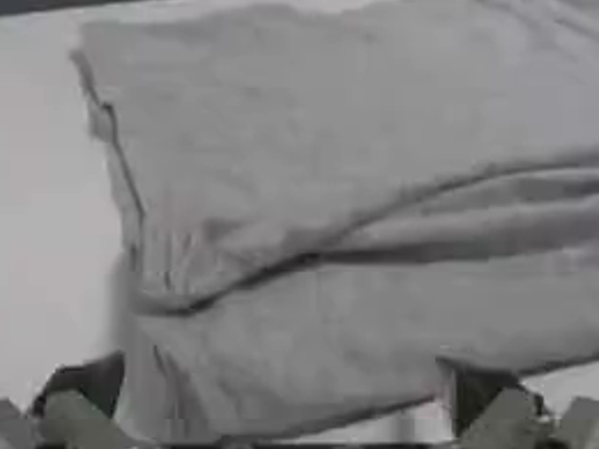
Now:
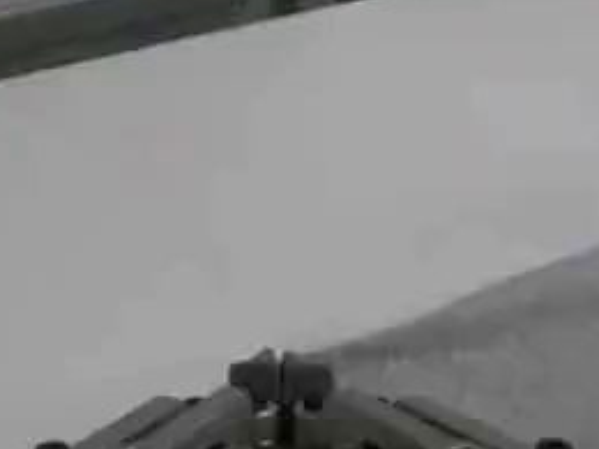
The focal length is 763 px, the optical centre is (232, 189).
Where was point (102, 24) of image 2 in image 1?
hidden
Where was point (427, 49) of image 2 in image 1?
[414, 8]
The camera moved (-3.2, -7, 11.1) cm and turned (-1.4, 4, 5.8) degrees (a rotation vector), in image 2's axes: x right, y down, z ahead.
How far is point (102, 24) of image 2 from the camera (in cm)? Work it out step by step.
Match in image 1: hidden, so can't triangulate
Depth: about 115.5 cm
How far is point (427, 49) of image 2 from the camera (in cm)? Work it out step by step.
Match in image 1: (414, 8)
Lens distortion: small
Without the rotation = (414, 8) rotated by (1.4, -4, -5.8) degrees = (340, -24)
Disparity in x = 340 - 427 = -87 px
Pixels from centre = 340 - 232 = 108 px
Depth = (focal length * move right - pixels from centre * move ahead) / disparity = (763 * (-3.2) - 108 * 11.1) / (-87) = (-2441.6 - 1198.8) / (-87) = -3640.4 / (-87) = 41.8 cm
